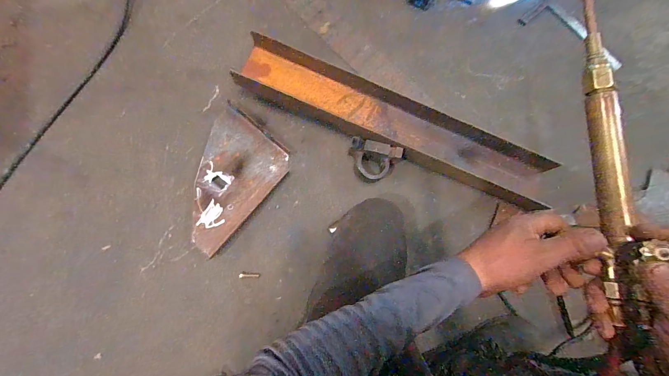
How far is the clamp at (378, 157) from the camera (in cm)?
71.1
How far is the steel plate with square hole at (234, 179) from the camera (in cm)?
71.9
